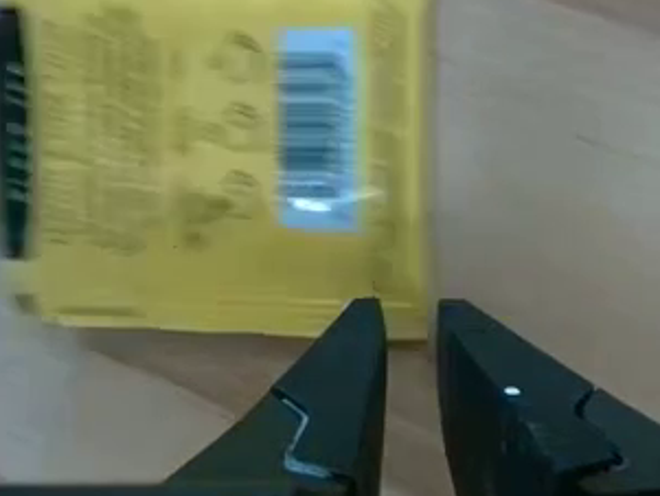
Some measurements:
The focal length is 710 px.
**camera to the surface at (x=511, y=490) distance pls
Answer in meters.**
roughly 0.074 meters

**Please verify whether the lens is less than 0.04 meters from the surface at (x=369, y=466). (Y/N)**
N

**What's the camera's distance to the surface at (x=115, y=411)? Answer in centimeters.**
roughly 12.9 centimeters

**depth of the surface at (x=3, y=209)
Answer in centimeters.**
roughly 12.4 centimeters

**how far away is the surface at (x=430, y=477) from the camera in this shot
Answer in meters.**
roughly 0.116 meters

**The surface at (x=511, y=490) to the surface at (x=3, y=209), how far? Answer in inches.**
roughly 3.8 inches

